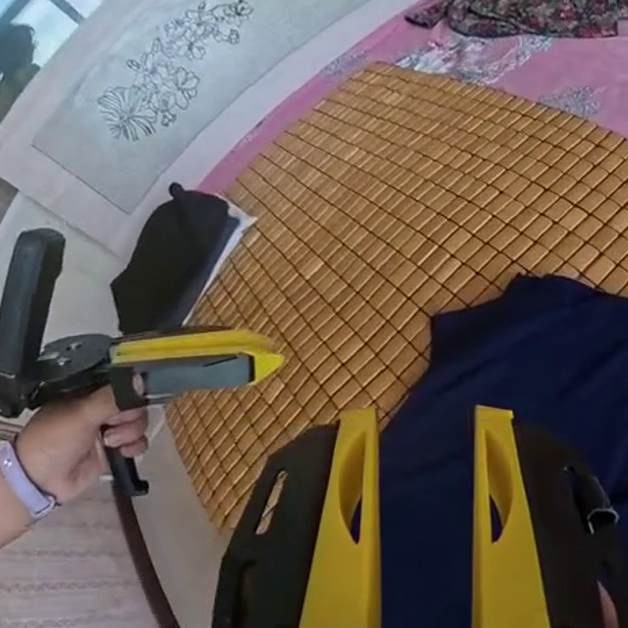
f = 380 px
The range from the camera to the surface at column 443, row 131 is 24.3 in.
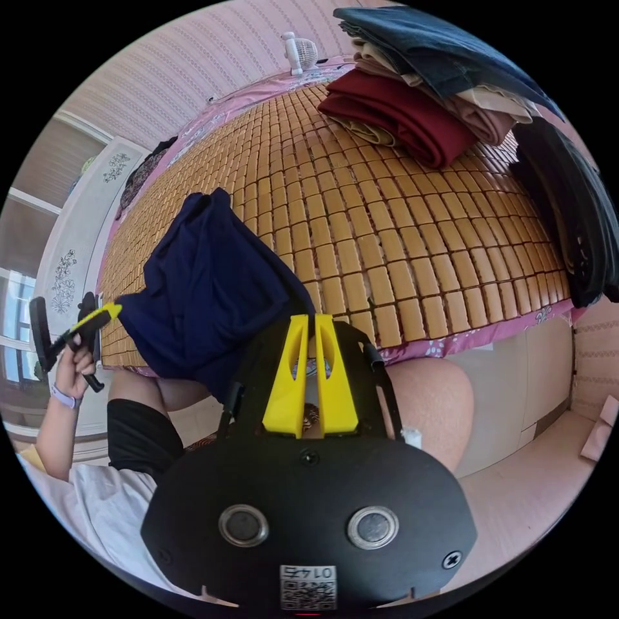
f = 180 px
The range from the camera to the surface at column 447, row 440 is 4.0 in.
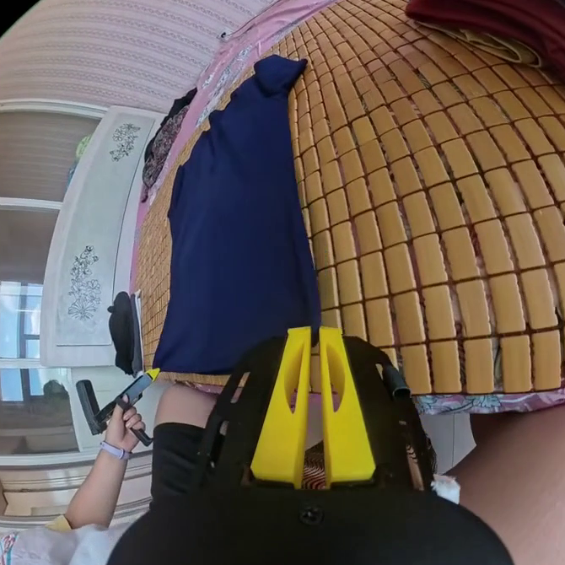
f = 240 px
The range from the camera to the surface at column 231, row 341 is 12.8 in.
